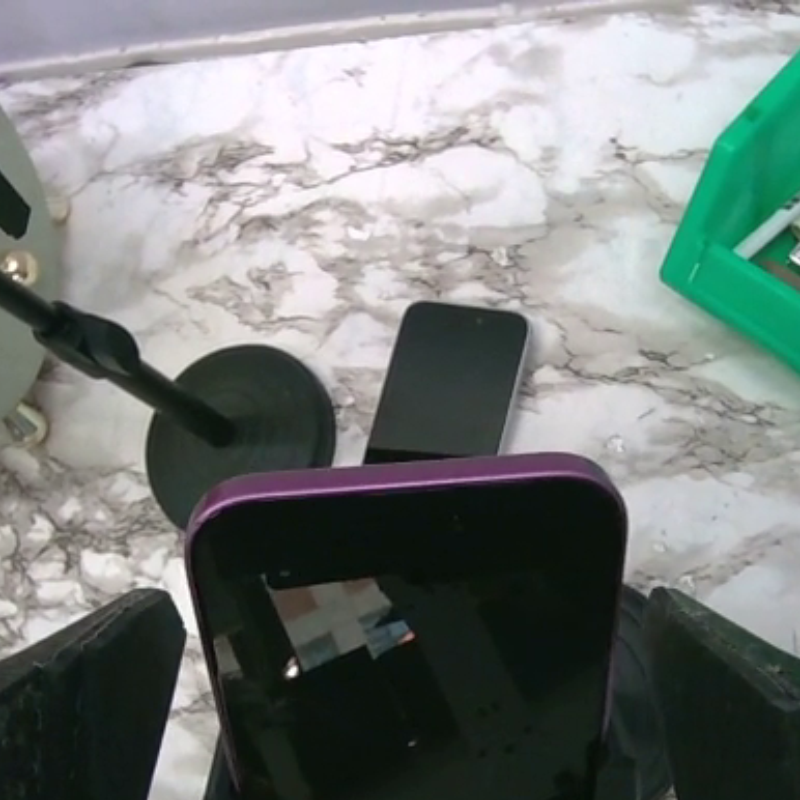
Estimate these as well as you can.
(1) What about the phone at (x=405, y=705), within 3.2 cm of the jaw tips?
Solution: Yep.
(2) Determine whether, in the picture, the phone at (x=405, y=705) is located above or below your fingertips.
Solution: Below.
